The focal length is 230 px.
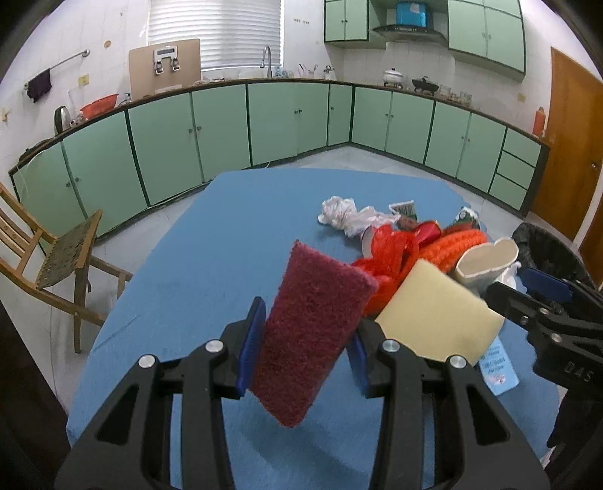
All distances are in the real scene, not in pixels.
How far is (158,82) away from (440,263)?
5.937 ft

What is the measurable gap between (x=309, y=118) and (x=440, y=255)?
2108 mm

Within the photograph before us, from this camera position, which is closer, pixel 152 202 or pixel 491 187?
pixel 152 202

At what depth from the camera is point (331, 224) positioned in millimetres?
336

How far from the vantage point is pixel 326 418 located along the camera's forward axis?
5.54 inches

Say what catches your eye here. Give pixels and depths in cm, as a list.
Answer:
- blue table (181, 264): 27.0 cm

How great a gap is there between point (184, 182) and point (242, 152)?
1.675 feet

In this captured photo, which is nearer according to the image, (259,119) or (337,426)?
(337,426)

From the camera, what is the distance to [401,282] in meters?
0.19

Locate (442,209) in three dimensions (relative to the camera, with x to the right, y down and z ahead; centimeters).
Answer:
(26.6, -7.2, 38.2)

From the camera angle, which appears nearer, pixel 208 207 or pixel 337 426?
pixel 337 426

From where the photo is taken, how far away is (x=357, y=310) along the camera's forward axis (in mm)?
83

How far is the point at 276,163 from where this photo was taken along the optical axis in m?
1.96

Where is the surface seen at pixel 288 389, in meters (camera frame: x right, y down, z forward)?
(-0.007, 0.066, 0.092)

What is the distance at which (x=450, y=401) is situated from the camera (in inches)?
1.90

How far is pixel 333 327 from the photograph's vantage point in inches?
3.35

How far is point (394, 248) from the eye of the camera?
0.617 feet

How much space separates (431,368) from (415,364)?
0.037 ft
